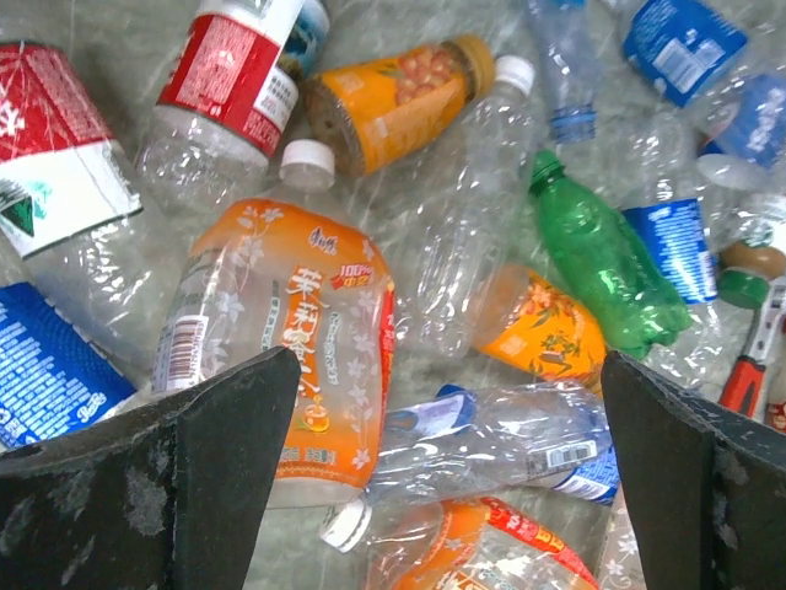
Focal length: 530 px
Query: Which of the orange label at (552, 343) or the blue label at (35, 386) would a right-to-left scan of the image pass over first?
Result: the orange label
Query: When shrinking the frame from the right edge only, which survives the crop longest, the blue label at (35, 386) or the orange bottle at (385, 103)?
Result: the blue label
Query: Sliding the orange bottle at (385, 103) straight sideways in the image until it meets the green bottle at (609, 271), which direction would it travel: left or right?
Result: right
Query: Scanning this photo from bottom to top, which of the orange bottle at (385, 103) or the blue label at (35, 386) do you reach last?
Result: the orange bottle
